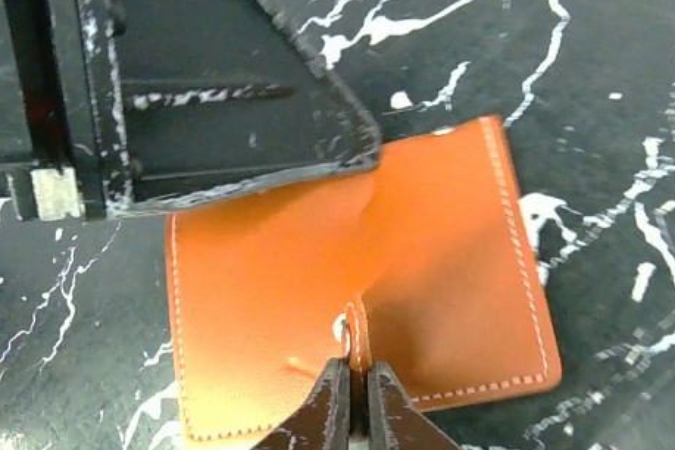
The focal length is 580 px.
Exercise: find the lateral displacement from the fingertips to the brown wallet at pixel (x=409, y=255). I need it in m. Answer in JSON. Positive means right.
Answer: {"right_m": 0.014}
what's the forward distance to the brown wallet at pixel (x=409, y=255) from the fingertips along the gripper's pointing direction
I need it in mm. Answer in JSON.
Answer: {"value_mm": 33}
